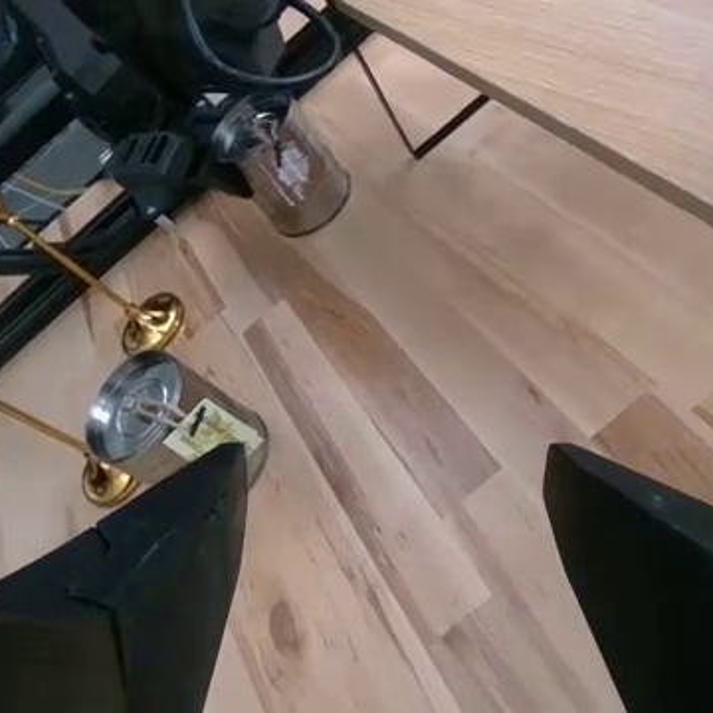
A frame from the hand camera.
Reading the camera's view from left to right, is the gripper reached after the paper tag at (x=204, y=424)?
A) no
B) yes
B)
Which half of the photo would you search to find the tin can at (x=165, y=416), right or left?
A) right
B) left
B)
